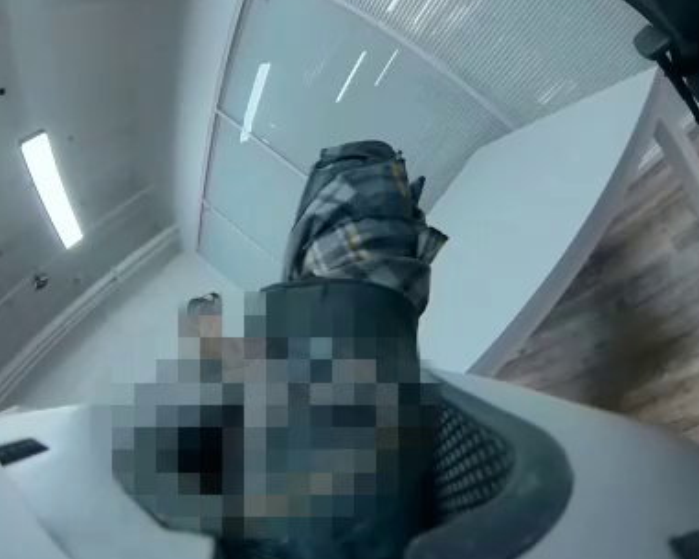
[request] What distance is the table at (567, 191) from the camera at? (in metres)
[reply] 0.439
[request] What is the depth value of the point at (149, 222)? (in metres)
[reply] 2.819
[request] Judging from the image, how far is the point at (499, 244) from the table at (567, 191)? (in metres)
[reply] 0.184
